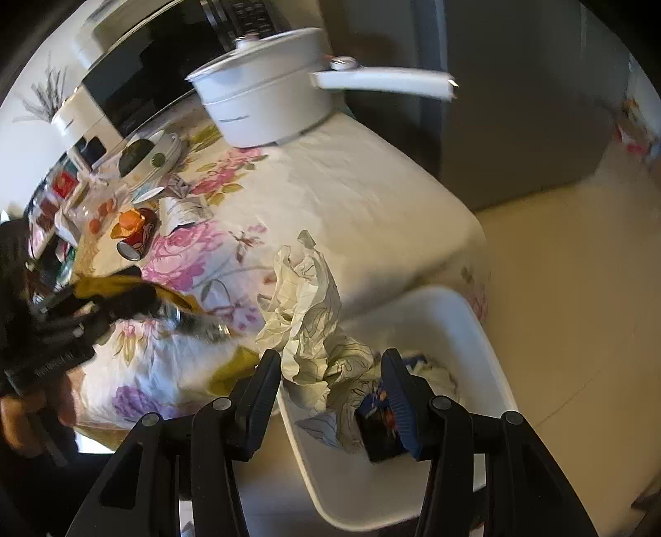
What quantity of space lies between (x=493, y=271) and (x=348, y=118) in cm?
45.0

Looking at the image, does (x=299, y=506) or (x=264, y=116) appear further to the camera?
(x=299, y=506)

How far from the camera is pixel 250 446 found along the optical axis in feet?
0.213

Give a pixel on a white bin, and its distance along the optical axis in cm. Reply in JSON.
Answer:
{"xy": [463, 314], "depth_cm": 24.1}

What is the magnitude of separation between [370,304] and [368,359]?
0.122 m

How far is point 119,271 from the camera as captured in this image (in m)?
0.166

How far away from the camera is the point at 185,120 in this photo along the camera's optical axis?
1.487 feet

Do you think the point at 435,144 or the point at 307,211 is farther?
the point at 435,144

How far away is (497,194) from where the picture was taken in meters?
0.503

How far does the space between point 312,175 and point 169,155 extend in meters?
0.356

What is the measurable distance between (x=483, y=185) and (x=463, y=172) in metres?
0.093

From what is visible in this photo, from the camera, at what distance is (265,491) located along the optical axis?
0.409 meters

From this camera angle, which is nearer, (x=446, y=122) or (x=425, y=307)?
(x=425, y=307)

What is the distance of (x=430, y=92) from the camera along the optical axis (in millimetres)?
237

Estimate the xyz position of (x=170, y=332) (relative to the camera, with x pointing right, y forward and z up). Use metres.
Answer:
(-0.186, 0.246, -0.048)

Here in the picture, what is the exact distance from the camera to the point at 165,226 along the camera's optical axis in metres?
0.332

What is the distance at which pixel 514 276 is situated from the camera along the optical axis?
1.600 feet

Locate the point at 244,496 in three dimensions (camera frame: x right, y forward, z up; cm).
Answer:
(-19.8, 40.7, -46.4)
